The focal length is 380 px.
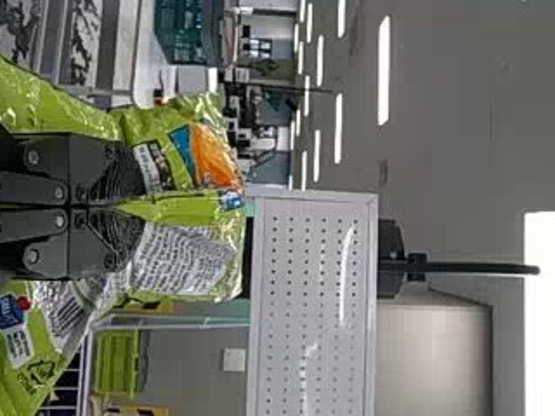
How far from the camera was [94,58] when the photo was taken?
2828mm

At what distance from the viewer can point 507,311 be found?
2.158 m

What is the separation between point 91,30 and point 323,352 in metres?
3.070

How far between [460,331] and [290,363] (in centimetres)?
207.0

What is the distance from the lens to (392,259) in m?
1.518

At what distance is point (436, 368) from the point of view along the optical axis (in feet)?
7.305

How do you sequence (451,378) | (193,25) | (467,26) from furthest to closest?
(467,26) → (451,378) → (193,25)

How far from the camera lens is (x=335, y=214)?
0.583 m

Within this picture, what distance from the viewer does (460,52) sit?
2866mm

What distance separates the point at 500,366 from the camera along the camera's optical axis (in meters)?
2.179

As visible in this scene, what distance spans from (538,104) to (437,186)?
1.101 m

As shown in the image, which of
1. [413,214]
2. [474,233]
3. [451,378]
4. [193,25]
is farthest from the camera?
[413,214]

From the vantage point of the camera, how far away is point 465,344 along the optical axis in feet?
7.392

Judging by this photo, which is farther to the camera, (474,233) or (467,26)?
(467,26)

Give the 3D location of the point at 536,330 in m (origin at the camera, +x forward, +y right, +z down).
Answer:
(1.808, 1.247, 0.589)

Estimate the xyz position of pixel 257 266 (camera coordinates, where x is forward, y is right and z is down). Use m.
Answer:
(0.568, -0.030, 0.088)

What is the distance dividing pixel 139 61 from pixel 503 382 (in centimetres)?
253.3

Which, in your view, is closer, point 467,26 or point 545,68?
point 545,68

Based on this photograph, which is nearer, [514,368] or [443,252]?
[514,368]

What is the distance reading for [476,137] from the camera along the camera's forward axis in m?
2.588

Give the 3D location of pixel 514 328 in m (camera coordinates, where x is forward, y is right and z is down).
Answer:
(2.100, 1.323, 0.674)

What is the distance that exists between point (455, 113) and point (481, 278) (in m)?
1.271

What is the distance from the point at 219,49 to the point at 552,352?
211.5cm
